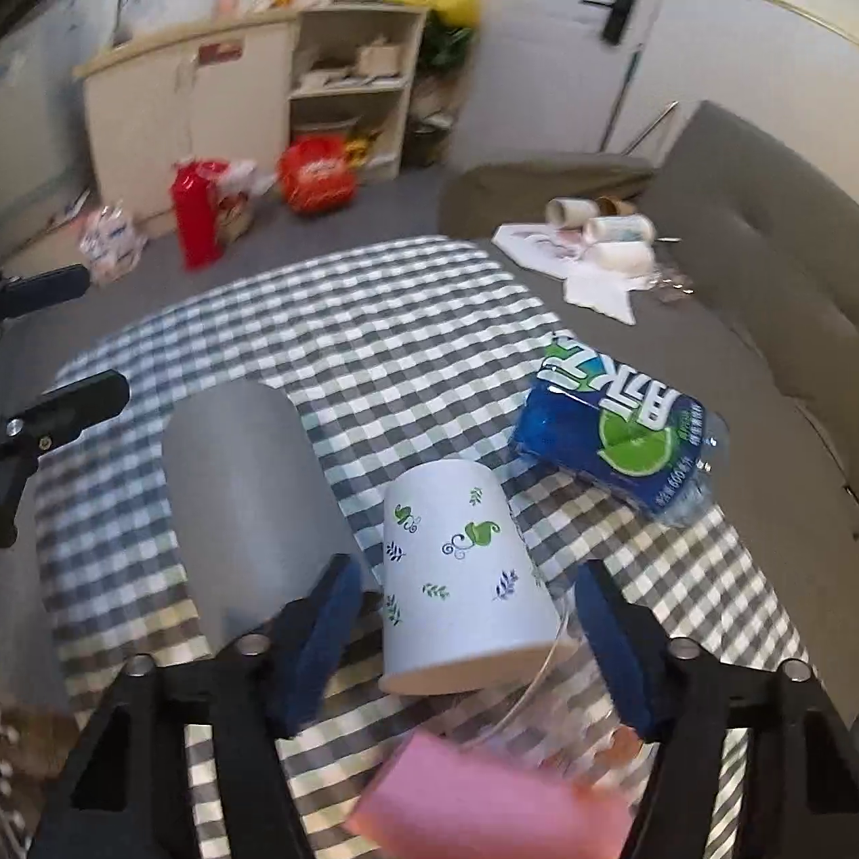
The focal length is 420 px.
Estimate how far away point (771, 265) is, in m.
0.64
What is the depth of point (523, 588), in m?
0.13
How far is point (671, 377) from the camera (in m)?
0.62
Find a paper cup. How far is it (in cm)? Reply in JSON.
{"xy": [467, 610], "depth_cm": 11.8}
